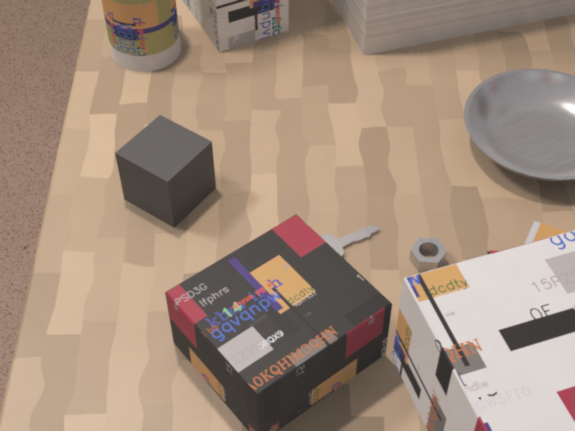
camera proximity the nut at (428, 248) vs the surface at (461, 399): The surface at (461, 399)
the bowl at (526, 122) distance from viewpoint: 659 mm
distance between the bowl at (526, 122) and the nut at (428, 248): 140 mm
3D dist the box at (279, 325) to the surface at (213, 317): 35 mm
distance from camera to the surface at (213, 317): 493 mm
